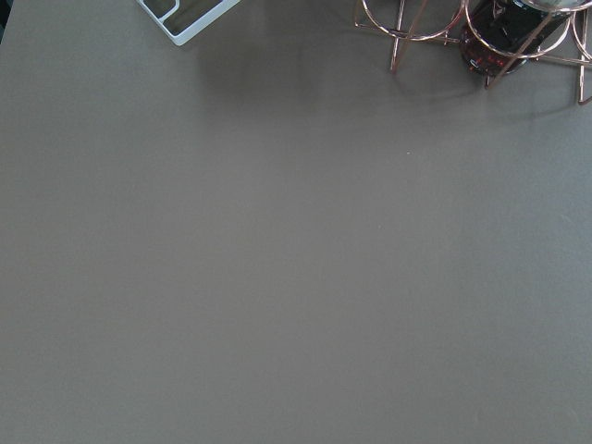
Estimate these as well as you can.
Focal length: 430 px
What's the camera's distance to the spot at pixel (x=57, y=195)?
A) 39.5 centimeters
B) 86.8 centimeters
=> A
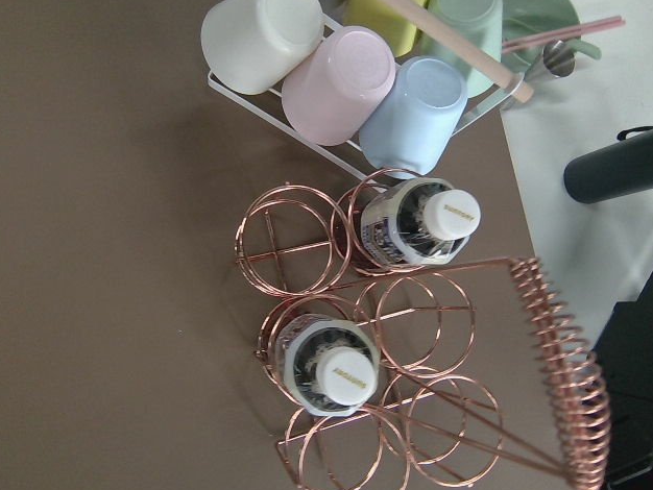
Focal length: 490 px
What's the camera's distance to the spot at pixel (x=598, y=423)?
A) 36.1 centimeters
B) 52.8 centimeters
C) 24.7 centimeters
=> C
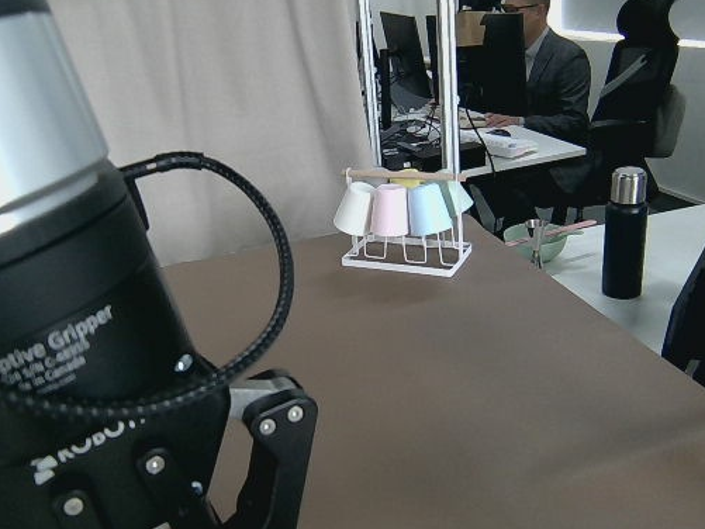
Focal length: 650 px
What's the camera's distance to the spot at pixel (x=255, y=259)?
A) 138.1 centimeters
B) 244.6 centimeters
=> A
